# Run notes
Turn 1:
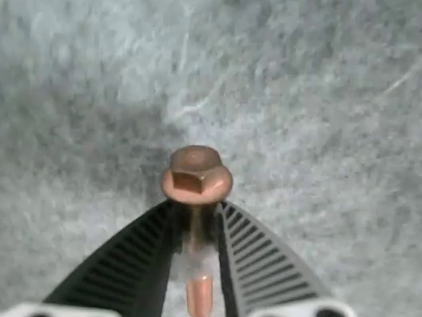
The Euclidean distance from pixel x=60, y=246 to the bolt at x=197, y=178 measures 7.1 cm.
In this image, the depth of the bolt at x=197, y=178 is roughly 10.3 cm.
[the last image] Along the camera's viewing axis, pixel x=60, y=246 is 13.9 cm out.
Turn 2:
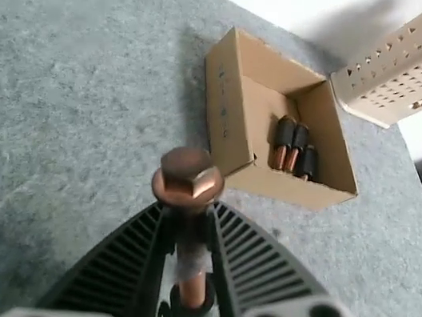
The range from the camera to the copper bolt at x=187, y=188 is 10.7 cm.
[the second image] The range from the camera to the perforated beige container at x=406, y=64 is 48.0 cm.
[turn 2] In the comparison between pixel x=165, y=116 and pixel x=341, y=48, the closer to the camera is pixel x=165, y=116.
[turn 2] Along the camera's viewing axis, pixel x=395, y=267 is 45.2 cm out.
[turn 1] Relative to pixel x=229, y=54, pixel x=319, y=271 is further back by 3.5 cm.
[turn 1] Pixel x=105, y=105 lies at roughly 11.3 cm from the camera.
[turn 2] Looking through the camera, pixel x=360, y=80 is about 52.3 cm away.
